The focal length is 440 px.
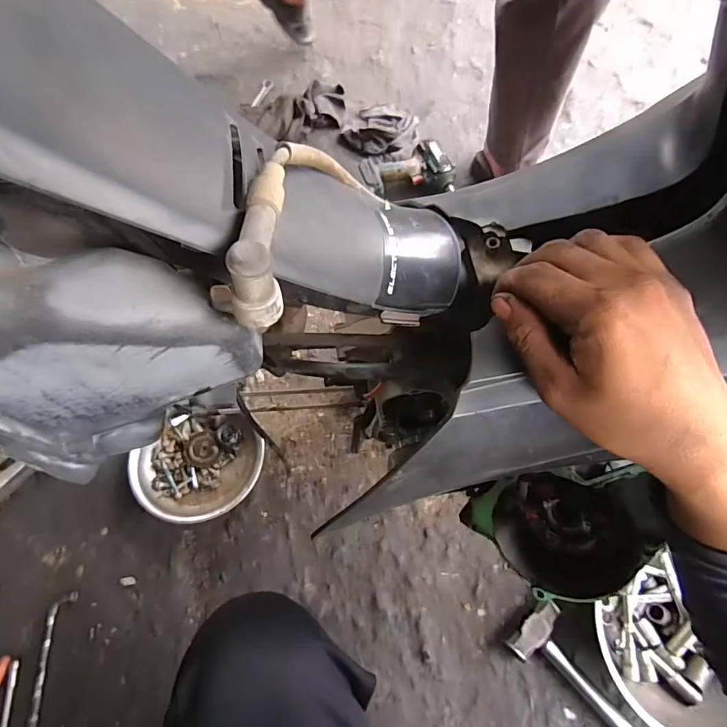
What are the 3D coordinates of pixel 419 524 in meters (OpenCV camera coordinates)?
(0.093, 0.266, 0.735)

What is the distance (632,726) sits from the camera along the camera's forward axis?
619 mm

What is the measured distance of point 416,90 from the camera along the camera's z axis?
1133 millimetres

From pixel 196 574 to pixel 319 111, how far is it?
993 millimetres

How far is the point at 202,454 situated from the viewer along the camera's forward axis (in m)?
0.750

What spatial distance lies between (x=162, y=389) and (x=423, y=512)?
590 millimetres

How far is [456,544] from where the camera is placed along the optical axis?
0.725m

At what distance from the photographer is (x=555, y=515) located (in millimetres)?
452

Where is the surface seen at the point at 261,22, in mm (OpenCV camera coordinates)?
(-278, -926, 1206)

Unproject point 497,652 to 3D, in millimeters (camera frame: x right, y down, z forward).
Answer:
(201, 433, 666)

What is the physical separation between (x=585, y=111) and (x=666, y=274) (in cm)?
112.9

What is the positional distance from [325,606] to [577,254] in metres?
0.641

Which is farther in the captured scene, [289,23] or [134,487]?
[289,23]

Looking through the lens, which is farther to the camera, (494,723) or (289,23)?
(289,23)

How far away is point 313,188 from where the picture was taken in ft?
0.847

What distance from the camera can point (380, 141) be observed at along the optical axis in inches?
40.56

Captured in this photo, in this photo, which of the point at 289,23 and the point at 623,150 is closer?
the point at 623,150

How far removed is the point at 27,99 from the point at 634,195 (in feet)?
1.022

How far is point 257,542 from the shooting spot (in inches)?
27.79

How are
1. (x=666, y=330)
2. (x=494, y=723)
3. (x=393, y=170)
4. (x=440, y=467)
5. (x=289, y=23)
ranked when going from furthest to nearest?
1. (x=289, y=23)
2. (x=393, y=170)
3. (x=494, y=723)
4. (x=440, y=467)
5. (x=666, y=330)

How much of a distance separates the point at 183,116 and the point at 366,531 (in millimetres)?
654

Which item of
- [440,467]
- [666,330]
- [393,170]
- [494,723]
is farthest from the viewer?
[393,170]

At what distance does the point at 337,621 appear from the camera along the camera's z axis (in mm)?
674
